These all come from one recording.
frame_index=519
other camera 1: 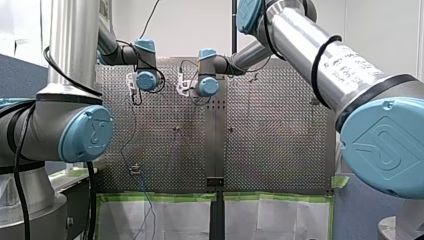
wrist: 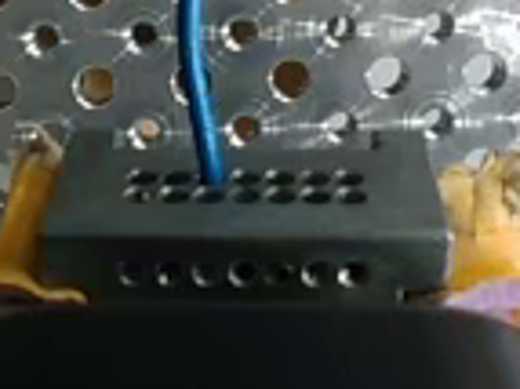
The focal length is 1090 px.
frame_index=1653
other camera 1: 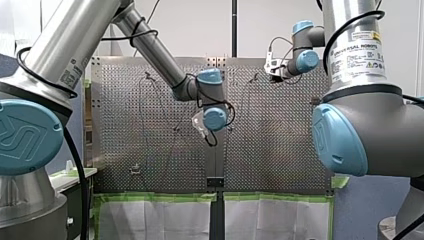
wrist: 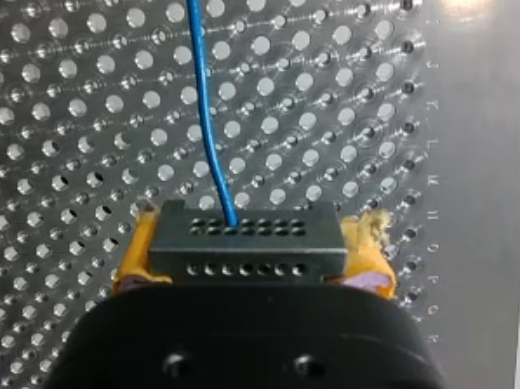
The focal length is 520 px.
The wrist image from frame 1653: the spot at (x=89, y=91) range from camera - 27 centimeters.
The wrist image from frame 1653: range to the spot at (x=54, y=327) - 32 centimeters.
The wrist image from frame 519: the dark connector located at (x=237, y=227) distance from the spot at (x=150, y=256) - 1 centimeter.
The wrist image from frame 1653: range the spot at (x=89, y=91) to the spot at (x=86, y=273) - 11 centimeters.
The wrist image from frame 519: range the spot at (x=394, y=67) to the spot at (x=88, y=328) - 15 centimeters.
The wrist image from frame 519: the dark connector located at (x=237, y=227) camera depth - 11 centimeters.
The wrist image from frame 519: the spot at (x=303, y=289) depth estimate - 11 centimeters.
